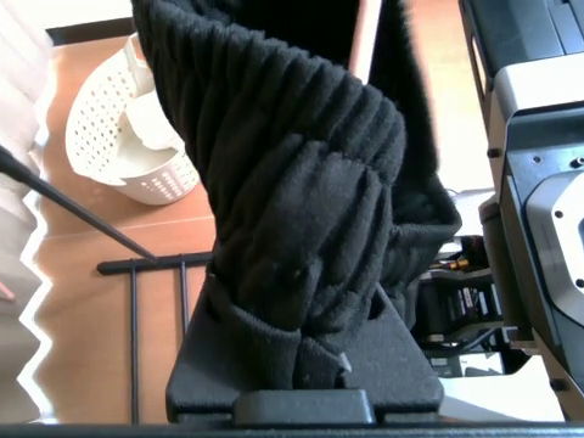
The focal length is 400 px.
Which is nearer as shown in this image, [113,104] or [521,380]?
[521,380]

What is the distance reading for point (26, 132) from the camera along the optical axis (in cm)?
132.7

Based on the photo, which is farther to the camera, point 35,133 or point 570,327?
point 35,133

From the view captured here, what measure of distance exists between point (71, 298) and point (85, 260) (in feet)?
0.437

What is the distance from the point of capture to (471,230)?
1076mm

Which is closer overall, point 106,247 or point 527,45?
point 527,45

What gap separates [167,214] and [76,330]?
48.2 centimetres

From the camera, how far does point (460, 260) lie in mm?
1146

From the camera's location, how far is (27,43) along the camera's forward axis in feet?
4.488

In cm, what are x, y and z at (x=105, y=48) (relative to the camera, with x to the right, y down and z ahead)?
(-77.4, -71.1, 156.1)

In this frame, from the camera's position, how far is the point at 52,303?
1.247 meters

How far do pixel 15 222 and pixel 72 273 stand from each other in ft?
0.803

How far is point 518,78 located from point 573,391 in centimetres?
28.9

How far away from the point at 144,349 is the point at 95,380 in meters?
0.178

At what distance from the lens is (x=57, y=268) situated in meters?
1.282

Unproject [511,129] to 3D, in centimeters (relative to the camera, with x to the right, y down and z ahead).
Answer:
(21.8, -9.0, 41.9)

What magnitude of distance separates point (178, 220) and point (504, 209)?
109.1 centimetres

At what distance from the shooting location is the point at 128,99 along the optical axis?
1271mm

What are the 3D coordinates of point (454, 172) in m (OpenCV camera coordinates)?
(0.523, -0.153, 1.348)

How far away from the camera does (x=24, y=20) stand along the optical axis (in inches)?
53.45

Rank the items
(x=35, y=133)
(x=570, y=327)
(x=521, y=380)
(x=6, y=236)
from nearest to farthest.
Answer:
(x=570, y=327) → (x=521, y=380) → (x=6, y=236) → (x=35, y=133)

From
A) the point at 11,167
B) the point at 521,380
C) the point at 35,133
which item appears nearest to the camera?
the point at 11,167

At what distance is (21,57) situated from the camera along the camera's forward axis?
1.319 m
